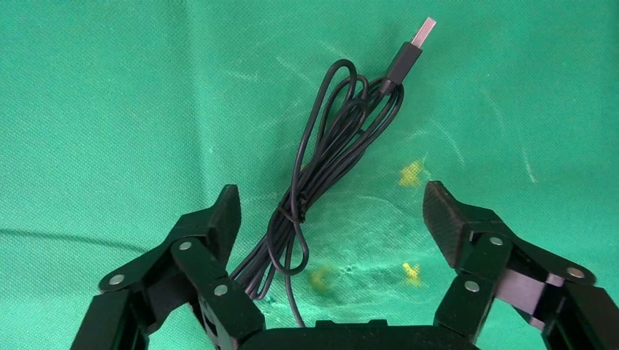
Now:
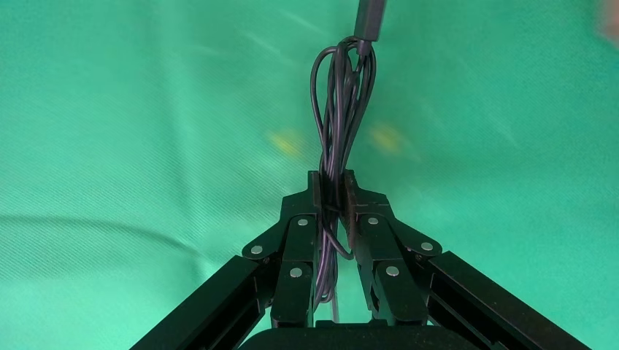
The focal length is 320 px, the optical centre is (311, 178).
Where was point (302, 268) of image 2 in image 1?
on the gripper
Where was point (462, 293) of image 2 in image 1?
on the gripper
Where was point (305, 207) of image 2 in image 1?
on the gripper
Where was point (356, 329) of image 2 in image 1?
on the gripper
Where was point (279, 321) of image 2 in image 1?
on the gripper
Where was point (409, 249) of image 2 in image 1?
on the gripper
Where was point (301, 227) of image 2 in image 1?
on the gripper
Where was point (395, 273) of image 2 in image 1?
on the gripper
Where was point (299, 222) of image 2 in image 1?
on the gripper
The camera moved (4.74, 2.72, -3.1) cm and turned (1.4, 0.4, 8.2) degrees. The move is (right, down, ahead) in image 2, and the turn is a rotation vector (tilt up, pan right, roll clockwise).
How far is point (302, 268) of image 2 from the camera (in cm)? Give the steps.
Same point in image 1: it moves with the camera, so can't triangulate
Depth ≈ 9.0 cm
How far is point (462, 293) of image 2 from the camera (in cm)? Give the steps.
Same point in image 1: it moves with the camera, so can't triangulate
Depth ≈ 8.6 cm
